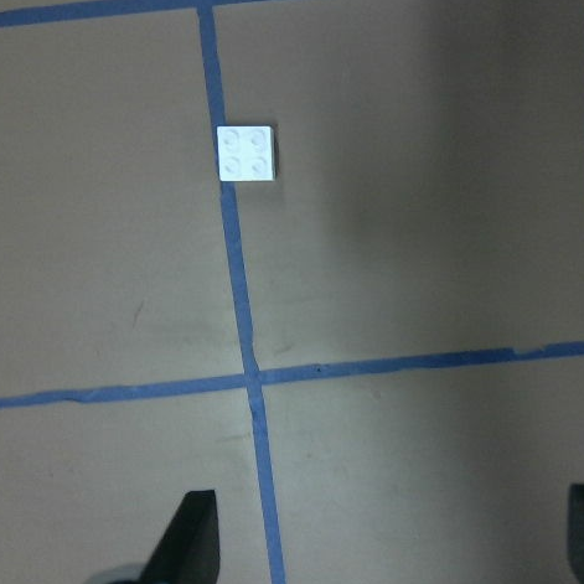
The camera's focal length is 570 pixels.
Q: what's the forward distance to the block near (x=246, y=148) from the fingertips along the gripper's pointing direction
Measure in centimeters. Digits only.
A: 20.0
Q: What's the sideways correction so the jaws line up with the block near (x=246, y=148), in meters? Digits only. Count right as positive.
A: -0.073
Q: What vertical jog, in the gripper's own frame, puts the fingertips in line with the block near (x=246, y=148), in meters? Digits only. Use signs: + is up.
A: 0.123
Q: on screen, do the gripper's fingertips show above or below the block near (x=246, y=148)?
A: below
